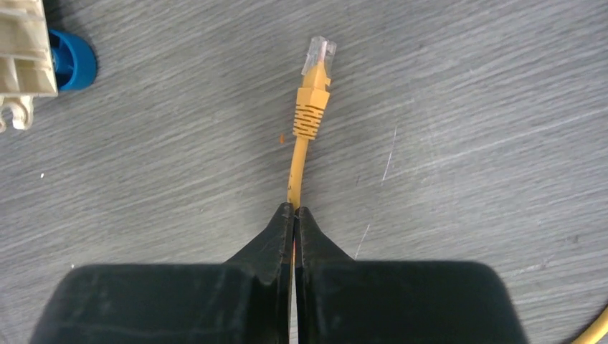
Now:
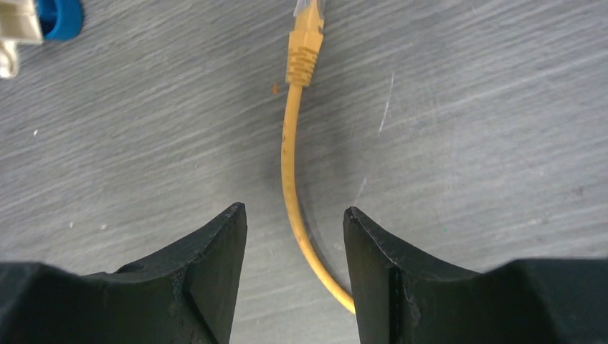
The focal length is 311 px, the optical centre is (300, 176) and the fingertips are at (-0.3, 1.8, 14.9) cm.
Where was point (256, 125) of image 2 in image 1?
[263, 172]
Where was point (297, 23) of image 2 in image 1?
[304, 81]
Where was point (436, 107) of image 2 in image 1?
[437, 158]
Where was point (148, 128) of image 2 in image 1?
[155, 173]
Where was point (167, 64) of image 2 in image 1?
[177, 114]
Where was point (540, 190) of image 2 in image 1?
[537, 238]
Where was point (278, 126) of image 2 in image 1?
[284, 174]
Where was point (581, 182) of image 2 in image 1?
[576, 230]
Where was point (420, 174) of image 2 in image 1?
[422, 221]
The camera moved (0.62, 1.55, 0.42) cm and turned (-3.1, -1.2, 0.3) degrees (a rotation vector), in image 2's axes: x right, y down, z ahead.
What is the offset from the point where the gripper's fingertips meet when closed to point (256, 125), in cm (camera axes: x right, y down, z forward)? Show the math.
In image 1: (263, 172)
Lens distortion: small
With the camera's turn undone = (263, 172) rotated by (3.1, 1.2, -0.3) degrees = (269, 155)
Shift in y = 155 - 125 = 30 px
Pixels from centre = 155 - 176 = -21 px
Depth = (focal length * move down - pixels from centre * move ahead) / shift = (311 * 1.55 - (-21) * 0.42) / 30 = (482.05 - (-8.82)) / 30 = 490.87 / 30 = 16.4 cm
Right of the camera = (x - centre x) * depth / focal length = (256 - 300) * 16.4 / 311 = -2.3 cm
Down from the camera = (y - centre y) * depth / focal length = (125 - 176) * 16.4 / 311 = -2.7 cm
From the fingertips = (right, down, depth) - fingertips = (-2.3, -2.7, 16.4) - (-0.3, 1.8, 14.9) = (-2.0, -4.5, 1.5) cm
Would the fingertips close on that exact spot? no
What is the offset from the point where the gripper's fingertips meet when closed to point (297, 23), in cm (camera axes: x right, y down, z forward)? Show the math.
In image 1: (304, 81)
Lens distortion: small
With the camera's turn undone = (304, 81) rotated by (3.1, 1.2, -0.3) degrees = (310, 62)
Shift in y = 62 - 23 = 39 px
Pixels from centre = 62 - 176 = -114 px
Depth = (focal length * move down - pixels from centre * move ahead) / shift = (311 * 1.55 - (-114) * 0.42) / 39 = (482.05 - (-47.88)) / 39 = 529.93 / 39 = 13.6 cm
Right of the camera = (x - centre x) * depth / focal length = (297 - 300) * 13.6 / 311 = -0.1 cm
Down from the camera = (y - centre y) * depth / focal length = (23 - 176) * 13.6 / 311 = -6.7 cm
From the fingertips = (right, down, depth) - fingertips = (-0.1, -6.7, 13.6) - (-0.3, 1.8, 14.9) = (0.2, -8.5, -1.3) cm
Would the fingertips close on that exact spot? no
